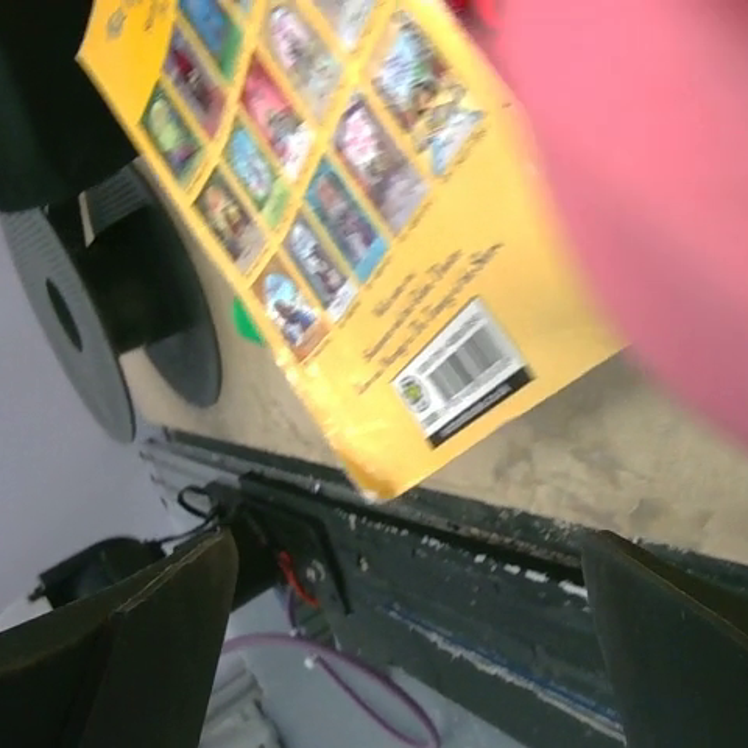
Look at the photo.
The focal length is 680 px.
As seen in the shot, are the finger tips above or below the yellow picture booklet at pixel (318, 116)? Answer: In the shot, the finger tips are below the yellow picture booklet at pixel (318, 116).
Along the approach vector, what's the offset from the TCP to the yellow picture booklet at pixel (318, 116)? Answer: The remaining forward travel before the fingers are even with the yellow picture booklet is 9.2 centimetres.
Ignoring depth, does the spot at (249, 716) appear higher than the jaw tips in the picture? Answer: No.
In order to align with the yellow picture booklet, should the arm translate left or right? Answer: The lateral correction needed for the yellow picture booklet is to the left.
